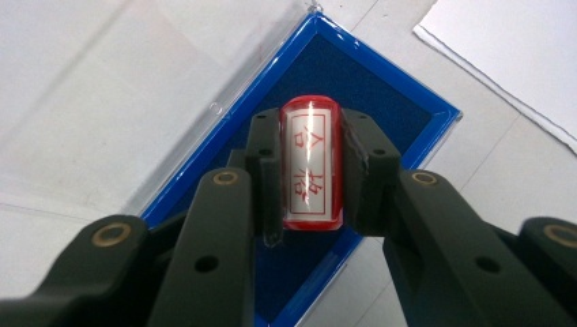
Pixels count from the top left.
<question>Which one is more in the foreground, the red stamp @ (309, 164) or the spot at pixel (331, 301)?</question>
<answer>Looks like the red stamp @ (309, 164).</answer>
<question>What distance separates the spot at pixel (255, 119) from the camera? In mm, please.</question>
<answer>107 millimetres.</answer>
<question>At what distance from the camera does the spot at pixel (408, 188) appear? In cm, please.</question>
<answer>About 7.5 centimetres.</answer>
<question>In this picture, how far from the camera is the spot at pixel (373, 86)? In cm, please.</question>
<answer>Somewhere near 13.5 centimetres.</answer>
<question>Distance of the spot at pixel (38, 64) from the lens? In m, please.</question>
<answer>It's 0.162 metres away.</answer>
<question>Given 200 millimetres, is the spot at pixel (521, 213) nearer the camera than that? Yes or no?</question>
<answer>Yes</answer>
